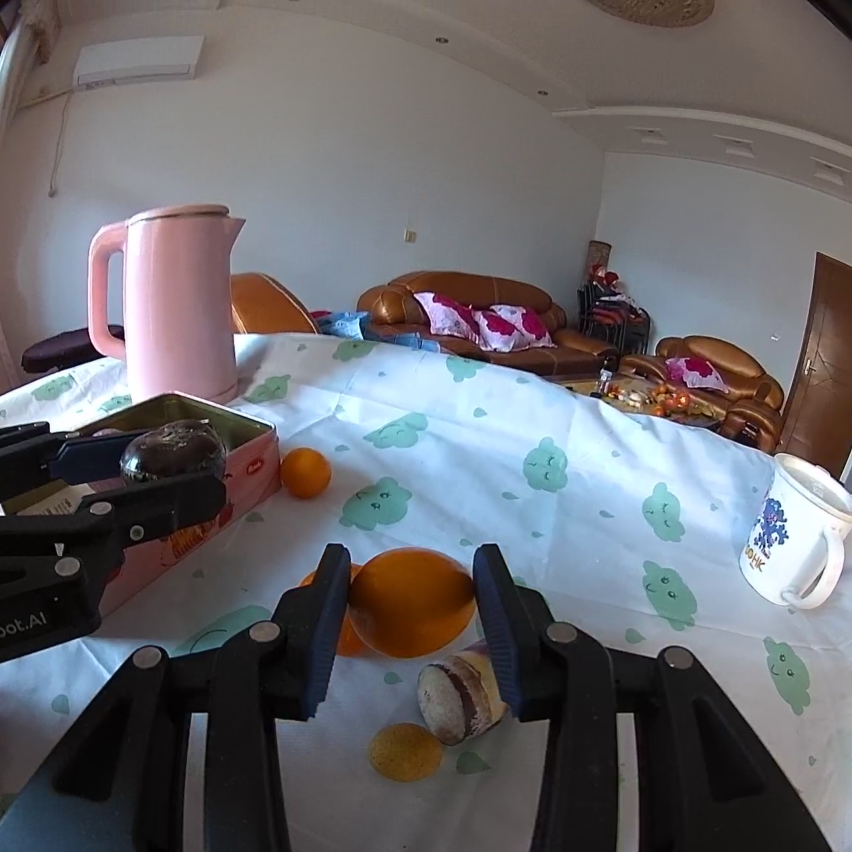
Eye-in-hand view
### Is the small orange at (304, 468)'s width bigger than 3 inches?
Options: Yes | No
No

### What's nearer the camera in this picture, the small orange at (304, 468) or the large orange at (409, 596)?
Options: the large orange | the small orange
the large orange

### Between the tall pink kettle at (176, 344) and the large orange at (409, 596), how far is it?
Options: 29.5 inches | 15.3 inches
15.3 inches

